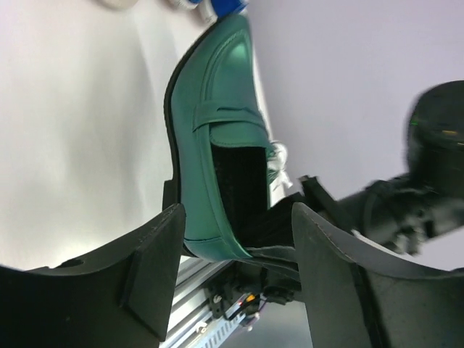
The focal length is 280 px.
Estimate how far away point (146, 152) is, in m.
0.420
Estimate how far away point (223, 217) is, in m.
0.259
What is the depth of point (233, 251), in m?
0.257
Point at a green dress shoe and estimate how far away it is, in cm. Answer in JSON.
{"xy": [221, 146], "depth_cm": 27.5}
